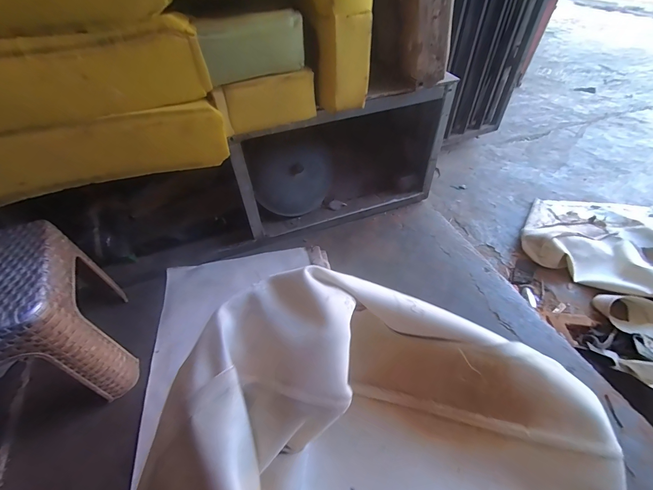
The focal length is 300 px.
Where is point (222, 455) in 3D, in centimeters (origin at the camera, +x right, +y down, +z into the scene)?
(-7.7, 15.5, 22.2)

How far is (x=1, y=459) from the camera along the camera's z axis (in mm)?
563

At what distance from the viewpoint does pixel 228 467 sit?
0.218 metres

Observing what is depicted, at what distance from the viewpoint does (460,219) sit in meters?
1.183

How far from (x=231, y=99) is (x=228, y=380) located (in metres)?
0.530

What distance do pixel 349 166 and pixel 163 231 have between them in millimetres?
604

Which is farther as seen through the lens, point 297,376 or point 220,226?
point 220,226

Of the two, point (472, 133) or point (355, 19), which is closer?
point (355, 19)

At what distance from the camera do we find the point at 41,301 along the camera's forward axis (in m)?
0.480

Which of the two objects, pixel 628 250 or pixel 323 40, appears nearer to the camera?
pixel 323 40

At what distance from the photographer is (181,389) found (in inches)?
9.99

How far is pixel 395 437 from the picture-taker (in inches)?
14.17

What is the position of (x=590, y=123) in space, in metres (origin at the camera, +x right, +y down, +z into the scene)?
(1.558, -0.718, 1.767)

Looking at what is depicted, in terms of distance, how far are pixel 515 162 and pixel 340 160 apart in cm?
105.4

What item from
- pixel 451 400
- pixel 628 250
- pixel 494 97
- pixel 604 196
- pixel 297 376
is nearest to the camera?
pixel 297 376

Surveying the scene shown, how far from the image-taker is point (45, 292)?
0.492 m

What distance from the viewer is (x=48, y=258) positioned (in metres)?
0.545

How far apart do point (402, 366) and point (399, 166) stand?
82.2 centimetres

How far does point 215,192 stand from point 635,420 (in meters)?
1.088

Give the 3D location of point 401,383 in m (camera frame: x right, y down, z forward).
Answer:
(0.095, 0.175, 0.380)

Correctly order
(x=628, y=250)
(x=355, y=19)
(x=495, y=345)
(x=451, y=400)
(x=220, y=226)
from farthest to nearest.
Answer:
(x=628, y=250), (x=220, y=226), (x=355, y=19), (x=451, y=400), (x=495, y=345)

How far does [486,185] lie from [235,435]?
1.423 m

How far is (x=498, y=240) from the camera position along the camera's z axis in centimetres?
111.4
